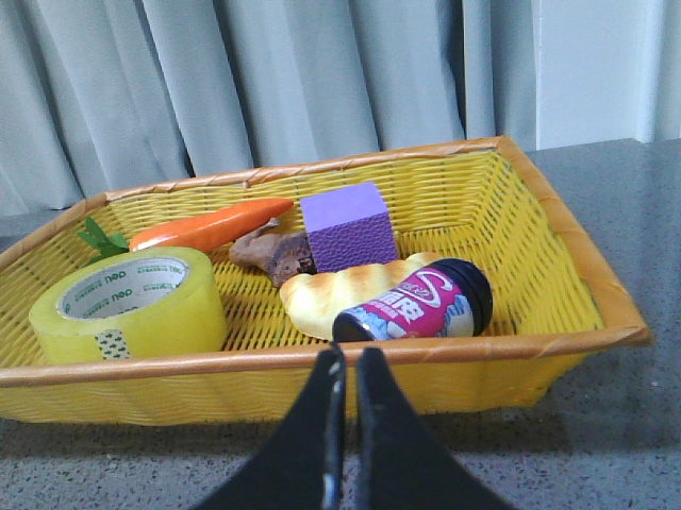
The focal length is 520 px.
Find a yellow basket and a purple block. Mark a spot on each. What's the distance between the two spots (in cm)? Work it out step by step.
Yellow basket: at (596, 286), depth ≈ 22.3 cm
Purple block: at (345, 224), depth ≈ 35.6 cm
Difference across the image ≈ 11.1 cm
Depth difference = 35.6 − 22.3 = 13.3 cm
Straight-line distance = √(difference across the image² + depth difference²) = √(11.1² + 13.3²) = 17.3 cm
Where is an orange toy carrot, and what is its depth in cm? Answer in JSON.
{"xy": [208, 223], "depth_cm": 44.8}
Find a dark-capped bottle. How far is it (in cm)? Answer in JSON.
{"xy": [417, 303], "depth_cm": 26.9}
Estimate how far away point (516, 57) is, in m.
0.61
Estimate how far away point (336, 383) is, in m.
0.09
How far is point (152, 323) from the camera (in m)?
0.30
